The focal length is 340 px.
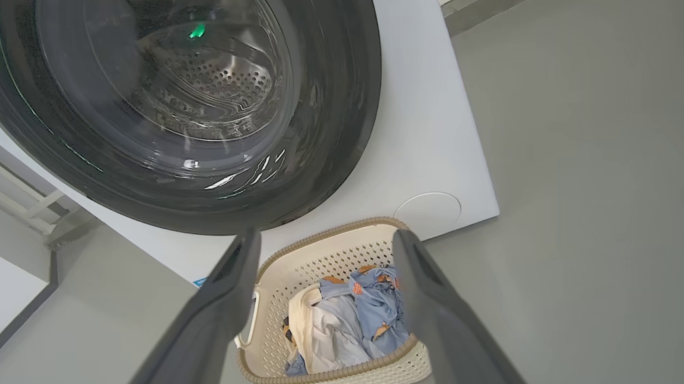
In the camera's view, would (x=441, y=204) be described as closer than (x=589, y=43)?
Yes

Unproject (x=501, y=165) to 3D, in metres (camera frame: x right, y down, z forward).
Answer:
(0.295, -0.049, 0.645)

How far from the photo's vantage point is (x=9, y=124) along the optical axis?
0.371 m

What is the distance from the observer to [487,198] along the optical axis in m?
0.528

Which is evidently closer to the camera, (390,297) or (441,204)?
(390,297)

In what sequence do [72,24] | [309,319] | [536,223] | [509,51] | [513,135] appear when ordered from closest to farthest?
[72,24]
[309,319]
[536,223]
[513,135]
[509,51]

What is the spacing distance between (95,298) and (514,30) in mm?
1528

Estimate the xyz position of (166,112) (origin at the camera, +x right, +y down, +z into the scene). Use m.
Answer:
(-0.245, -0.110, 0.450)

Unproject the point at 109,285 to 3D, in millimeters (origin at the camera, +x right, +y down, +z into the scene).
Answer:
(-777, 318, 1072)

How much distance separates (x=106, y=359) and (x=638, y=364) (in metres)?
1.050

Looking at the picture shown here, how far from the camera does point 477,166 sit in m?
0.487

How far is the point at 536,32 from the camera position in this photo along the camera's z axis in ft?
2.878

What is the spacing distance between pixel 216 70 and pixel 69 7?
166 mm

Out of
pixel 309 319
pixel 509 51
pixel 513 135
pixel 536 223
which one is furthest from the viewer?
pixel 509 51

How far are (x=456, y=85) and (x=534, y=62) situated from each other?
1.754 ft

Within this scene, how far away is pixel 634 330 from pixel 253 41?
0.550 meters

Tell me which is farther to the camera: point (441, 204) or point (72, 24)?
point (441, 204)

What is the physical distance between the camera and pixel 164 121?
0.456 meters

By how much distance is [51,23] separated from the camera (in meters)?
0.331

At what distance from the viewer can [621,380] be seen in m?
0.372

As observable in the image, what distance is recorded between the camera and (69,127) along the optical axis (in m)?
0.402

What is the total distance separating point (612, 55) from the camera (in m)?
0.698

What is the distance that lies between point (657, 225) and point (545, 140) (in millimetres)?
230
